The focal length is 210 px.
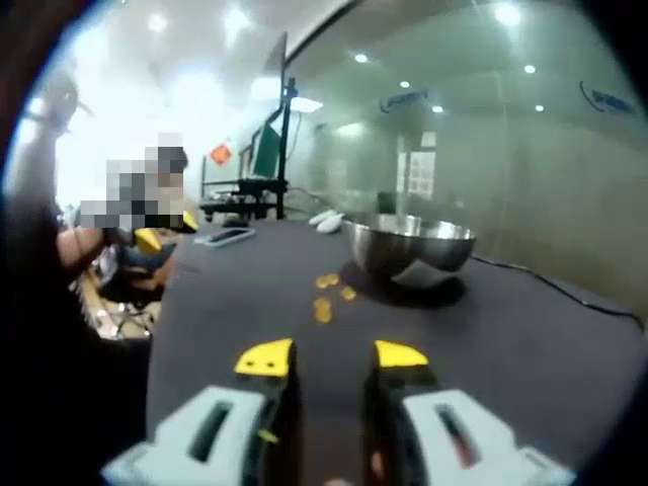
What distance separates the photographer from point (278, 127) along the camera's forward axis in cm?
90.9

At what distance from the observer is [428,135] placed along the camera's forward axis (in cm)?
60.4

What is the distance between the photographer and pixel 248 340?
0.537 ft

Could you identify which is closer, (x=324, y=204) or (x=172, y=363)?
(x=172, y=363)

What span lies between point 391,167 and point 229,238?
2.087 ft

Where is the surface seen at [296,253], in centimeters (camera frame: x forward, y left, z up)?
(41.8, 7.3, -1.5)

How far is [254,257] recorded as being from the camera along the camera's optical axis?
0.373 metres

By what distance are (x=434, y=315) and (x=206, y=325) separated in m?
0.248

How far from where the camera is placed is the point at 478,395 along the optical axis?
3.96 inches

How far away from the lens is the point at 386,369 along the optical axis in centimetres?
7.9

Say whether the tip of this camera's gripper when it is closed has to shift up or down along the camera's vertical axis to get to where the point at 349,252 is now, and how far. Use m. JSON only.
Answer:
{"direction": "up", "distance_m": 0.041}

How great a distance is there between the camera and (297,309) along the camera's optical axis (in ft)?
0.734

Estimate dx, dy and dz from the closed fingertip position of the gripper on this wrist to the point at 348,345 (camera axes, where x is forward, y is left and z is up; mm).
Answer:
(43, -2, -31)

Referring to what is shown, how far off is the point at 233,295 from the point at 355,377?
0.573 feet

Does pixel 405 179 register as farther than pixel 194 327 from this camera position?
Yes

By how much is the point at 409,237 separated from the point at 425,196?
0.548 meters

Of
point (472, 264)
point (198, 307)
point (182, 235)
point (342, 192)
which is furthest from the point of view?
point (342, 192)

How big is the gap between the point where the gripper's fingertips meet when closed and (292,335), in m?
0.075

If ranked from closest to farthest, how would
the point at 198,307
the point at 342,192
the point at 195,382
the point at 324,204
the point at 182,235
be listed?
1. the point at 195,382
2. the point at 198,307
3. the point at 182,235
4. the point at 342,192
5. the point at 324,204

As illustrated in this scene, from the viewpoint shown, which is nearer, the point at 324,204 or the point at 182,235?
the point at 182,235

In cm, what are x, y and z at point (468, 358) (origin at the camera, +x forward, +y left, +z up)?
(14.3, -12.1, -10.1)

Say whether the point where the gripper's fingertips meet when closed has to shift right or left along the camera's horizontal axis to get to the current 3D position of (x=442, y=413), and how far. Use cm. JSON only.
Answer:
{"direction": "right", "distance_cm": 2.4}

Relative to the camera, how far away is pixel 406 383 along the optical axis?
66mm

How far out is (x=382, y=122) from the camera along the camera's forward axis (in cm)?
76.6

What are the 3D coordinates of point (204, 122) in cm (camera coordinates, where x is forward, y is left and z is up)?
(247.7, 202.2, 194.3)

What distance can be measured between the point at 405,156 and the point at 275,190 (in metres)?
0.602

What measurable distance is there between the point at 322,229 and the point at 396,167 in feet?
1.304
